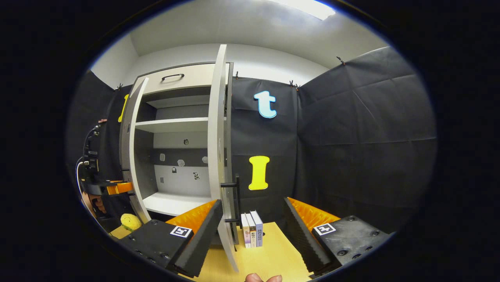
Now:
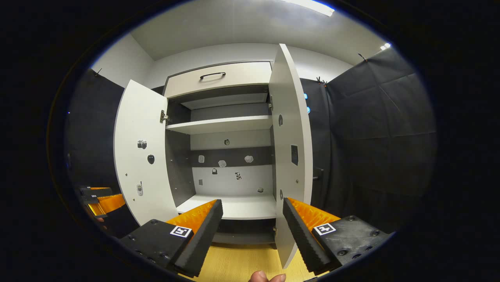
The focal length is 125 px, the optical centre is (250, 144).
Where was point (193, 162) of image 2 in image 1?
[154, 160]
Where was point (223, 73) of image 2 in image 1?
[182, 75]
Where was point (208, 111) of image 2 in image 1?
[172, 111]
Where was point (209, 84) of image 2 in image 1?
[169, 85]
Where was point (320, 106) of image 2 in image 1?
[288, 110]
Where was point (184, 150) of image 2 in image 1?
[147, 148]
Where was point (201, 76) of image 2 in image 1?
[163, 78]
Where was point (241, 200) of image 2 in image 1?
[200, 200]
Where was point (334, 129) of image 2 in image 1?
[301, 133]
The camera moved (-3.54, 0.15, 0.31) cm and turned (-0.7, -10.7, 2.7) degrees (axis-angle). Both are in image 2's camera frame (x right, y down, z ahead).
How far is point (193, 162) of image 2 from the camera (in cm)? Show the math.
Match in image 1: (154, 160)
Lens distortion: too large to triangulate
Depth ≈ 22.1 cm
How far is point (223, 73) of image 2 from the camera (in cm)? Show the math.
Match in image 1: (182, 75)
Lens distortion: too large to triangulate
Depth ≈ 13.6 cm
